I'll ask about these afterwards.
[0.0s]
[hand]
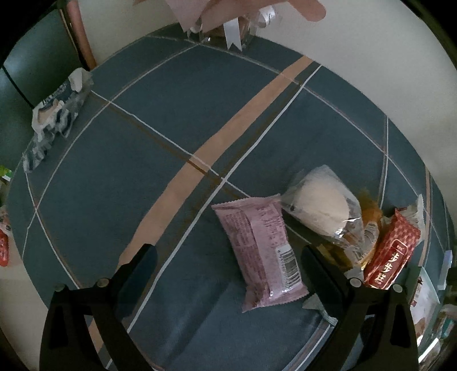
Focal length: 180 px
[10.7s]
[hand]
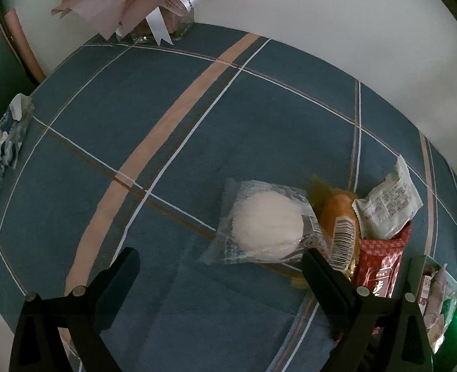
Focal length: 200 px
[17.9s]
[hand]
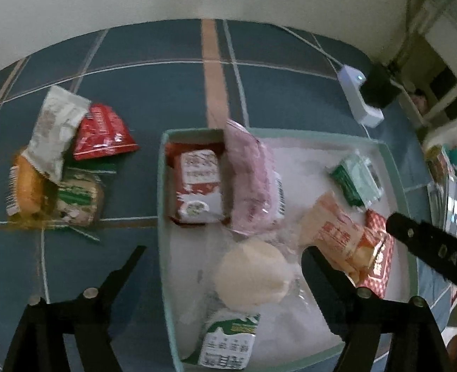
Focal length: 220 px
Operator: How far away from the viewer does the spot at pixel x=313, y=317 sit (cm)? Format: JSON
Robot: {"value_cm": 17.6}
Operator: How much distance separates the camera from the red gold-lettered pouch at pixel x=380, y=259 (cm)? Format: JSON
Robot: {"value_cm": 19.5}
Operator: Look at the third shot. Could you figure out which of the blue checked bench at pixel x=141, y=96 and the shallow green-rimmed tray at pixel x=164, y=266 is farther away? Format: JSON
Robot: {"value": "blue checked bench"}
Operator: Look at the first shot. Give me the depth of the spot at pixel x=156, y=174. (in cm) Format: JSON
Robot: {"value_cm": 17.7}
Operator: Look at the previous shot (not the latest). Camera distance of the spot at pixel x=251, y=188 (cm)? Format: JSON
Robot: {"value_cm": 14.4}
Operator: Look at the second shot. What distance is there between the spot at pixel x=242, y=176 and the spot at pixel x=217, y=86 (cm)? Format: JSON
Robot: {"value_cm": 13.7}
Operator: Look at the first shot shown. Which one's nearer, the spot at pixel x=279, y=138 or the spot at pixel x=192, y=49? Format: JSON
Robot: {"value": "spot at pixel x=279, y=138"}
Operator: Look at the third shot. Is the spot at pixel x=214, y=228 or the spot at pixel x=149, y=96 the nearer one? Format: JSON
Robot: {"value": "spot at pixel x=214, y=228"}
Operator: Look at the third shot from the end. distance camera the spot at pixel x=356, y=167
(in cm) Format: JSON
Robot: {"value_cm": 19.7}
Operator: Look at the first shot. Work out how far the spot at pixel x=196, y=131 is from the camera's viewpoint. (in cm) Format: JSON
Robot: {"value_cm": 19.5}
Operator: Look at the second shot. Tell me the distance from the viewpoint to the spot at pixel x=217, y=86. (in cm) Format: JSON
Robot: {"value_cm": 24.2}
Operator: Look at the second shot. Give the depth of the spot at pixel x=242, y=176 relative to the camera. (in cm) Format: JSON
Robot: {"value_cm": 19.6}
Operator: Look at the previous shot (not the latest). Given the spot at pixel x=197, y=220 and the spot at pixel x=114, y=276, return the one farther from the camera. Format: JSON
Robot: {"value": "spot at pixel x=197, y=220"}
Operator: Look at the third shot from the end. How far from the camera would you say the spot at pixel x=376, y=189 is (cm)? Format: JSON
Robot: {"value_cm": 19.0}
